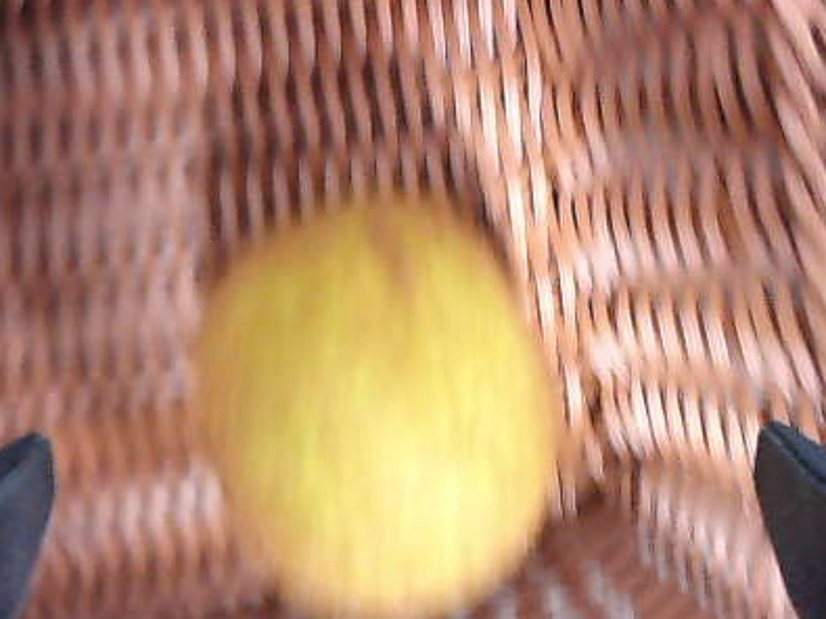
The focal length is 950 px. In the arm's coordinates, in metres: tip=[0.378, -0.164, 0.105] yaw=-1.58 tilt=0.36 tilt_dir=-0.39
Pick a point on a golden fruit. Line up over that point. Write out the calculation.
Golden fruit: pixel (377, 417)
Spot straight below the gripper: (394, 415)
Offset right in the picture ~ -0.003 m
Offset up in the picture ~ 0.000 m
Picture right, in the arm's axes = (cos(yaw), sin(yaw)) = (cos(-1.58), sin(-1.58)) = (-0.009, -1.000)
Picture up, in the arm's axes = (-sin(yaw), cos(yaw)) = (1.000, -0.009)
Move = offset right * picture right + offset up * picture up = -0.003 * (-0.009, -1.000) + 0.000 * (1.000, -0.009) = (0.000, 0.003) m
Goal = tip + move = (0.378, -0.164) + (0.000, 0.003) = (0.378, -0.161) m
Distance to move = sqrt(0.000**2 + 0.003**2) = 0.003 m
Lined up before moving (within 0.02 m)? 0.003 < 0.02, so yes
